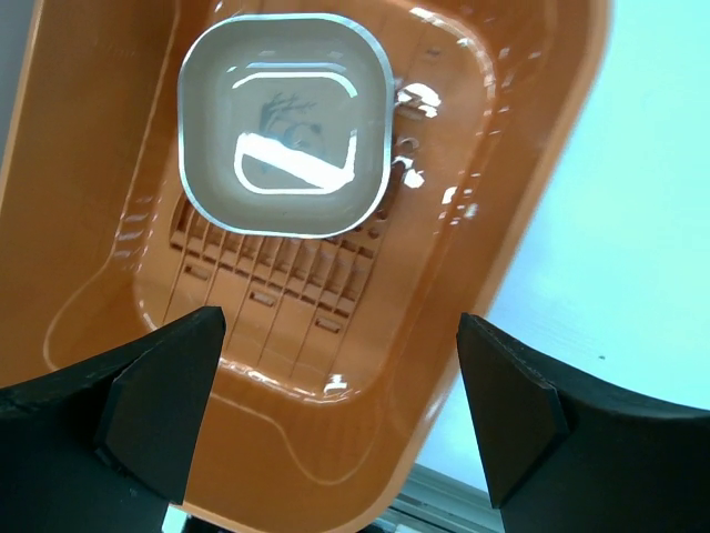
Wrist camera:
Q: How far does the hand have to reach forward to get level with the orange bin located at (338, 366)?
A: 0.102 m ahead.
